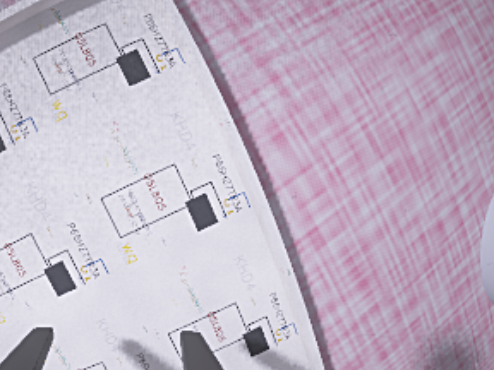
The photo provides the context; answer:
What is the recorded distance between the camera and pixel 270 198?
0.162 meters

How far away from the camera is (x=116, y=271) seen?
0.469 ft

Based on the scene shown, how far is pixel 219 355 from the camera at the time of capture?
0.515ft

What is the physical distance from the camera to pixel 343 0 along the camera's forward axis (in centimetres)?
16.8

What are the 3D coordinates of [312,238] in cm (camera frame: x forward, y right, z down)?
(16.9, 2.9, 2.2)

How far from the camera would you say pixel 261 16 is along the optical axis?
6.20 inches

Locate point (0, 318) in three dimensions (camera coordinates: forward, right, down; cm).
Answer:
(13.0, -9.8, 5.2)

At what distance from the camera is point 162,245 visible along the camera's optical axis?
0.148 m

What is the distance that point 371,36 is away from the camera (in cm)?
17.3

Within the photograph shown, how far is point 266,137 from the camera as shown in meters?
0.160

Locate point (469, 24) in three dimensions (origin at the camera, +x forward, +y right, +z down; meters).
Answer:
(0.192, 0.129, -0.093)

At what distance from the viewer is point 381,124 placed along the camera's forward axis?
0.576ft
